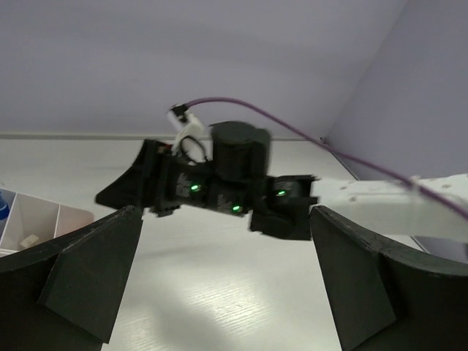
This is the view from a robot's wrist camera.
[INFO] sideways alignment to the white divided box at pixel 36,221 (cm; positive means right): -28.5
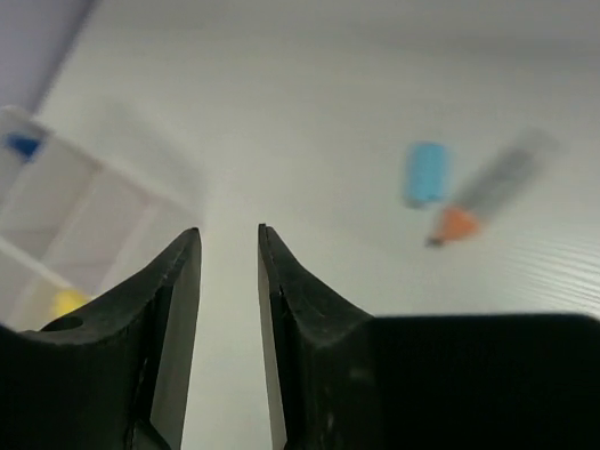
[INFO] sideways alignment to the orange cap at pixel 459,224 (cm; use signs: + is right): 14.9
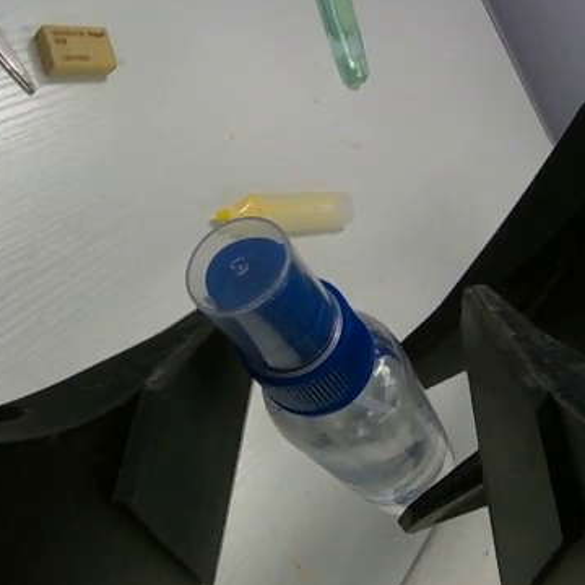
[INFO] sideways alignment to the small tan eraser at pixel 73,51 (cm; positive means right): -14.3
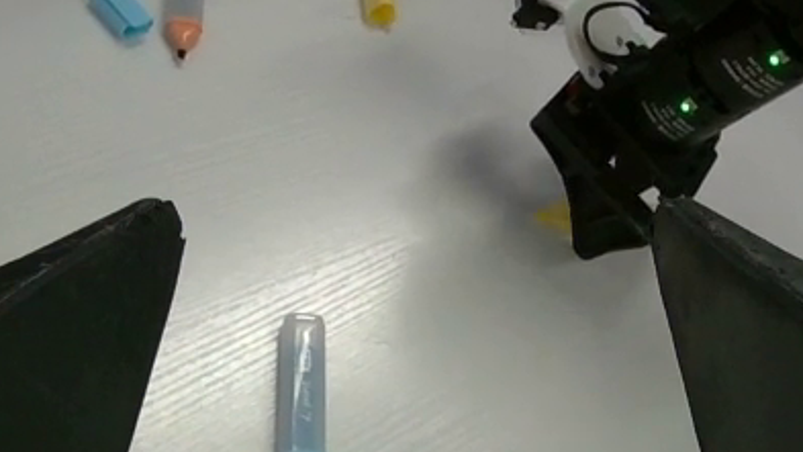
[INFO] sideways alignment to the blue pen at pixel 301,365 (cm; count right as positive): -6.8
